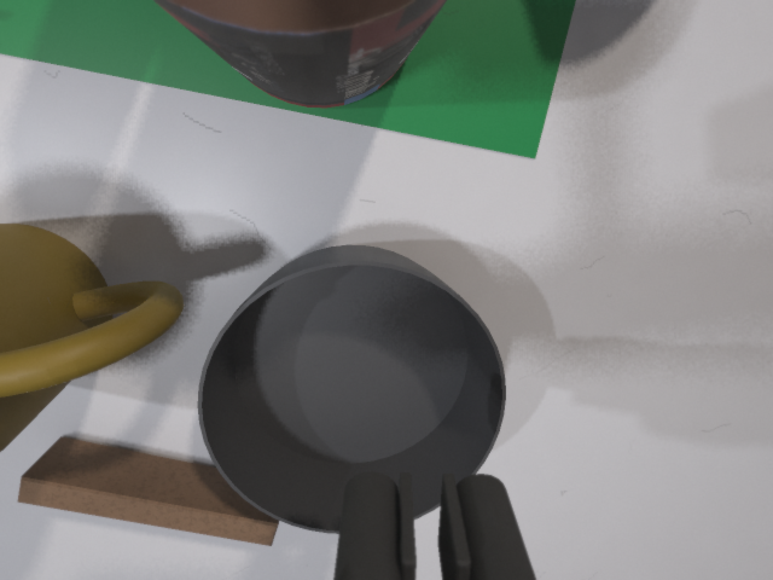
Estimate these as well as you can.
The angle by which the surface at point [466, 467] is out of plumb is 2 deg.
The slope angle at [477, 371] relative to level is 85 deg.
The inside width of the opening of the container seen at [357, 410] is 10.1 cm.
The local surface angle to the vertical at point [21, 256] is 4 deg.
